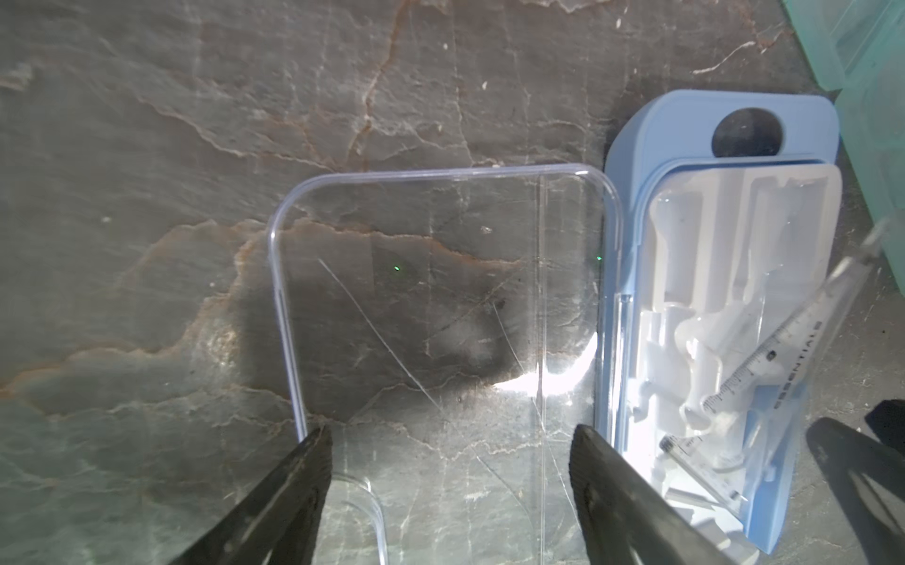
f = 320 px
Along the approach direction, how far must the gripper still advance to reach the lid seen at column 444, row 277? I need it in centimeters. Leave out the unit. 2.7
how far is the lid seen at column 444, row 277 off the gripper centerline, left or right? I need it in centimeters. left: 0.2
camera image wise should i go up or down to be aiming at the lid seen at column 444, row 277 up
